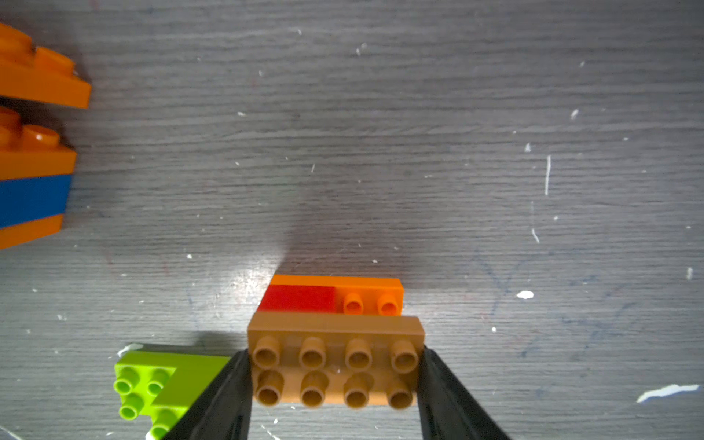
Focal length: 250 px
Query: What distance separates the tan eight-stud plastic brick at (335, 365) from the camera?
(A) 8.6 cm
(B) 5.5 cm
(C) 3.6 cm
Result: A
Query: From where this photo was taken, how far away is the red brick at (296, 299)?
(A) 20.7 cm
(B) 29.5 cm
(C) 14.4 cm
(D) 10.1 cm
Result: D
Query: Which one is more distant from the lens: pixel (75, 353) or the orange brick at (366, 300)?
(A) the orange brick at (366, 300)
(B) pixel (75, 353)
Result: B
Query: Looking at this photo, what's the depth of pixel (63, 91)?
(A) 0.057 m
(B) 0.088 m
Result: B
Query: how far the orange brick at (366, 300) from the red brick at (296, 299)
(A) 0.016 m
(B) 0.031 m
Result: B
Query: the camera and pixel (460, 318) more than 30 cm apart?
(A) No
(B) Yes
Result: A
